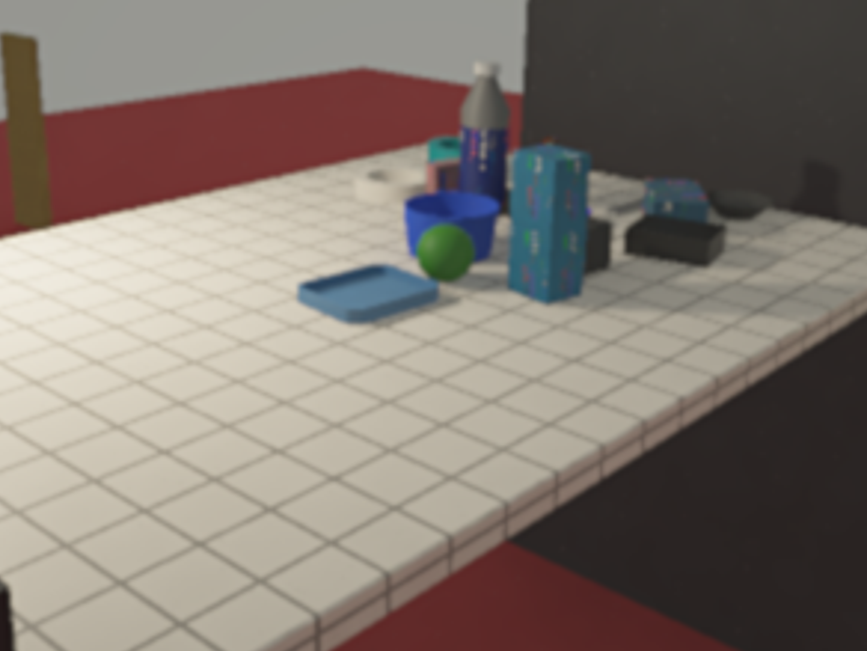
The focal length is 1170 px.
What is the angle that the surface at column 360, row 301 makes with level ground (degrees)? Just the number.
4

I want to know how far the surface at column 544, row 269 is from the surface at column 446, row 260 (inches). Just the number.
4.0

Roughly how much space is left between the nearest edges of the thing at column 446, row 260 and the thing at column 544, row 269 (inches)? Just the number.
1.5

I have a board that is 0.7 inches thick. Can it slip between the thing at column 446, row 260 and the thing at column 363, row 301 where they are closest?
no

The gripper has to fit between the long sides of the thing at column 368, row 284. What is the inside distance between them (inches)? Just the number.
3.6

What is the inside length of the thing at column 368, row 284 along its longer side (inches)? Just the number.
4.3

